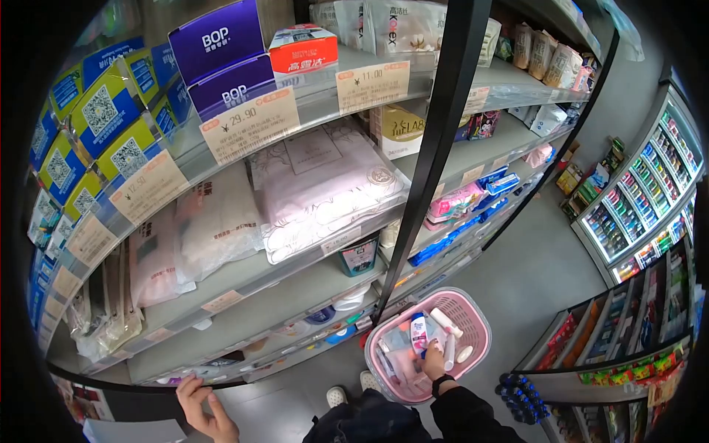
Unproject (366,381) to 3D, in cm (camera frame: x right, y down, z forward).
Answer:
(-0.1, 85.8, 109.4)

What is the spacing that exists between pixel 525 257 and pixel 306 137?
62.50 inches

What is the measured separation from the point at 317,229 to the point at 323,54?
183 millimetres

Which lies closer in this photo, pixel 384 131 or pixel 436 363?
pixel 384 131

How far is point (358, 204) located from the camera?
25.0 cm

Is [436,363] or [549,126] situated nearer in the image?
[549,126]

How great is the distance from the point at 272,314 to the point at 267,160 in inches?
13.21

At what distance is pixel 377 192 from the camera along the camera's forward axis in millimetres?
255

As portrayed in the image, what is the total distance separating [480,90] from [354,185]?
17.4 centimetres

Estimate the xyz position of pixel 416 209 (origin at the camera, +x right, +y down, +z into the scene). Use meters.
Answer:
(0.058, -0.026, 0.259)

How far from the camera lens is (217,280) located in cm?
23.4

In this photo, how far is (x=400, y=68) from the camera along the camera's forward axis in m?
0.123

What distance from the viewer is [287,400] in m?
1.089

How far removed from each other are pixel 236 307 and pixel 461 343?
82.9 centimetres

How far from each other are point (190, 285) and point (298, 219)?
0.169 metres

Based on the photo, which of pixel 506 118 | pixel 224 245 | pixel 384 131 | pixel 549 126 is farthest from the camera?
pixel 506 118

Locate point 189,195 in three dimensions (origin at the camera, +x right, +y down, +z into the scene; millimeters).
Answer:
(-250, -51, 246)

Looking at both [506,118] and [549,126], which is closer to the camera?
[549,126]

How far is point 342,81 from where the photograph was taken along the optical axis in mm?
113

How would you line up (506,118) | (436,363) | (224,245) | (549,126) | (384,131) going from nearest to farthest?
1. (224,245)
2. (384,131)
3. (549,126)
4. (506,118)
5. (436,363)

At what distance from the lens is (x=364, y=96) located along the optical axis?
130 mm

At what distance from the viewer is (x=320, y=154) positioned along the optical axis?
28.7cm

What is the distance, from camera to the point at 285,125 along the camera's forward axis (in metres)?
0.119
